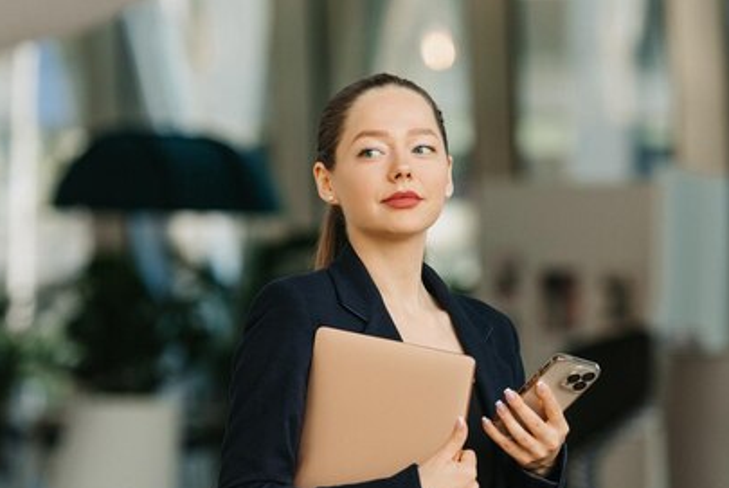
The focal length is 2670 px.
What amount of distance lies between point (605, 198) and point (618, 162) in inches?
116

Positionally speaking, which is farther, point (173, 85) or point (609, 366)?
point (173, 85)

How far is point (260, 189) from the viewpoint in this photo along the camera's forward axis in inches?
644

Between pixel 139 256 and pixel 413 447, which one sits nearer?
pixel 413 447

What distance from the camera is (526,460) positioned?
2.78m

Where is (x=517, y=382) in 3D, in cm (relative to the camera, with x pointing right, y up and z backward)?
(17, -16, -302)

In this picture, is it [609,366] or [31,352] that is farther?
[31,352]

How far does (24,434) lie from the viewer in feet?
69.6

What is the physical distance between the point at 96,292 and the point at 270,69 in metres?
4.58

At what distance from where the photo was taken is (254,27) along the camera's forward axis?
22072mm

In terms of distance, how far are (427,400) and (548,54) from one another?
54.0 ft

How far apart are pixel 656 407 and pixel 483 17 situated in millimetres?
4930

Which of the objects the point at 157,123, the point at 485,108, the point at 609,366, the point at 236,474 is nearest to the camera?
the point at 236,474

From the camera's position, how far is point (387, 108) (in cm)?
291

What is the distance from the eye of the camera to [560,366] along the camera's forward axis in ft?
9.08

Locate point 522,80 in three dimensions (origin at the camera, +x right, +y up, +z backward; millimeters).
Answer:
(1160, 1200, -19517)

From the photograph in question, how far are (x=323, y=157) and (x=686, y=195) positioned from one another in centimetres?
1207

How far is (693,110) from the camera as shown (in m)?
16.8

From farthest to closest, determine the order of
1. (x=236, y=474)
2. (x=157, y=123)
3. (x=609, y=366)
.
1. (x=157, y=123)
2. (x=609, y=366)
3. (x=236, y=474)

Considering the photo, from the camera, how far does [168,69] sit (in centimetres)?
2321

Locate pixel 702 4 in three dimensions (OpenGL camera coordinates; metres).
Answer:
(2.12, 1.50, -16.66)

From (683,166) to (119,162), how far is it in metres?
3.59

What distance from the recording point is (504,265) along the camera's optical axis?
16.1 metres
